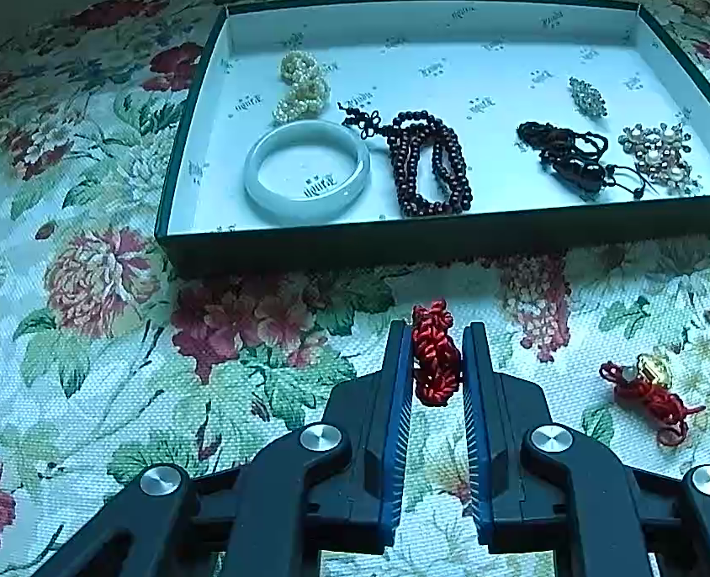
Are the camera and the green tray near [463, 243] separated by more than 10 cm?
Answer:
Yes.
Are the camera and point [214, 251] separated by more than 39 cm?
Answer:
No.
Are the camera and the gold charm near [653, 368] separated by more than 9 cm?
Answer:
Yes.
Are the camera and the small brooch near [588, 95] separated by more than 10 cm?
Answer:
Yes.
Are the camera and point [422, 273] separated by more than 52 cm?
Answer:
No.
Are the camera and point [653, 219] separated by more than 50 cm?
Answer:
No.
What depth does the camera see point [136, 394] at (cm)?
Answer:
21.8 cm.
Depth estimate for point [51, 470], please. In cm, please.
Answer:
19.8 cm.
